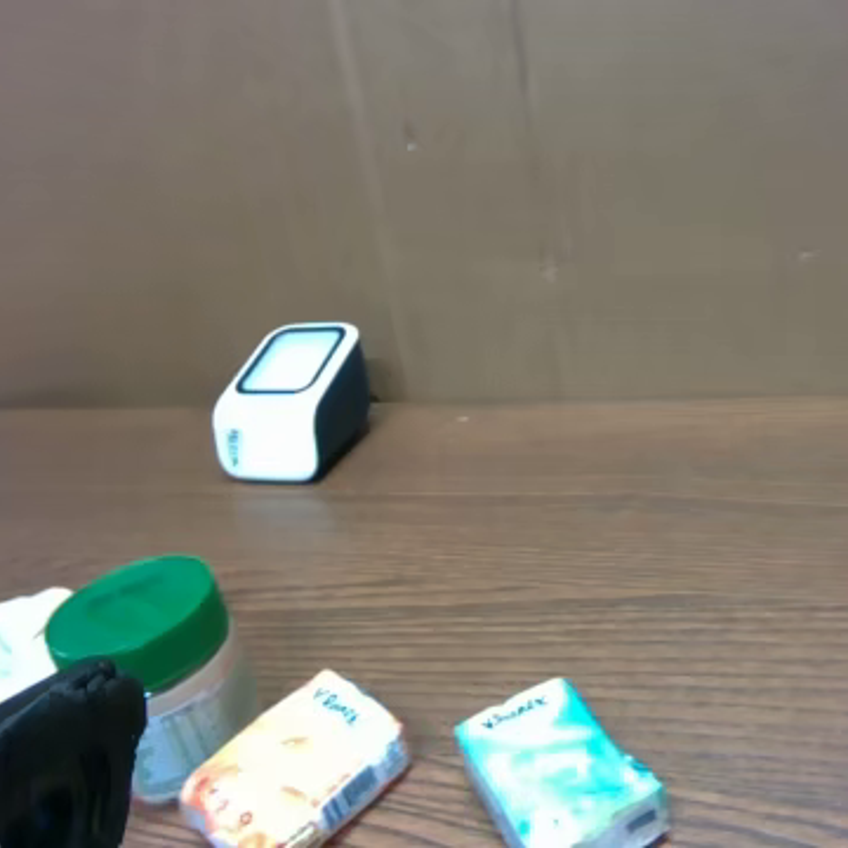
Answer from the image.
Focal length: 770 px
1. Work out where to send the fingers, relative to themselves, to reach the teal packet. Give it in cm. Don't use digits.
One centimetre to the right, sixteen centimetres down, twelve centimetres forward.
